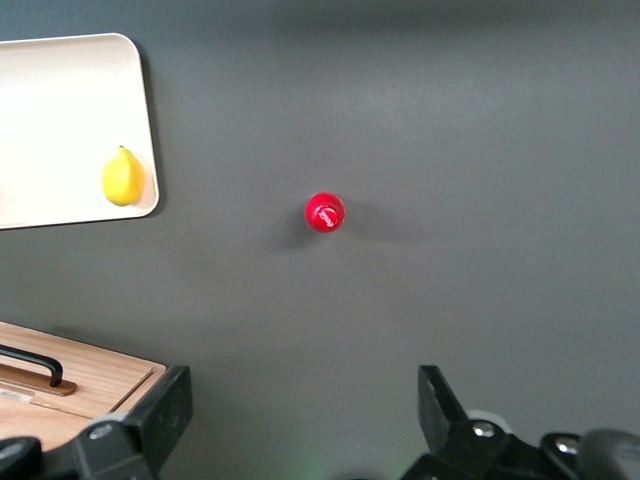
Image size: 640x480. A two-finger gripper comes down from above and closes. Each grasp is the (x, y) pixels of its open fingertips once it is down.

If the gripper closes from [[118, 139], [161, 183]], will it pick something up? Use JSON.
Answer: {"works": false, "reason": "slips"}

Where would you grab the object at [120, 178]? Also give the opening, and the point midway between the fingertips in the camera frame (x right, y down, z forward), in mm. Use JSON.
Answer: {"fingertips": [[98, 180], [152, 172]], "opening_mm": 81, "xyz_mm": [-297, -95, 570]}

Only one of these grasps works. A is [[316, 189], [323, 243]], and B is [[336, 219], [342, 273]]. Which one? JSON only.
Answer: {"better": "A", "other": "finger_hits_object"}

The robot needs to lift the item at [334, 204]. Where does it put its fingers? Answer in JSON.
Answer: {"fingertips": [[299, 224], [348, 205]]}

